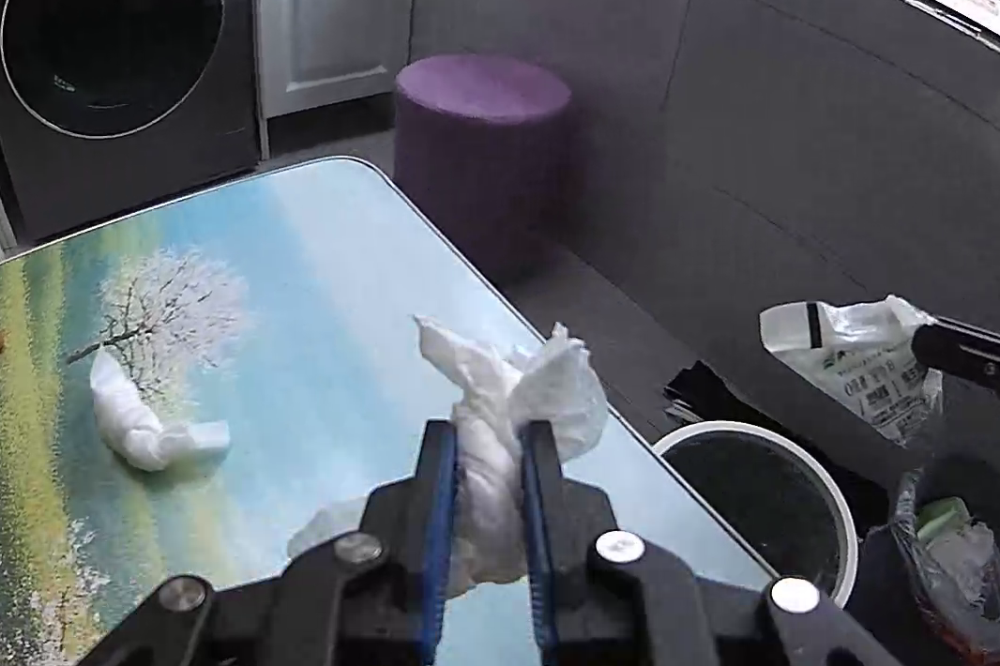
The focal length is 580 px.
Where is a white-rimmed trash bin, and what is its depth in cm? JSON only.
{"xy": [750, 473], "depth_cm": 55.4}
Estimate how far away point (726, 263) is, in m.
0.893
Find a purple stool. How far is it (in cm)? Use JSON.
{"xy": [478, 126], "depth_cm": 85.5}
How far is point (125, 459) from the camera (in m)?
0.232
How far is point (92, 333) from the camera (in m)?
0.286
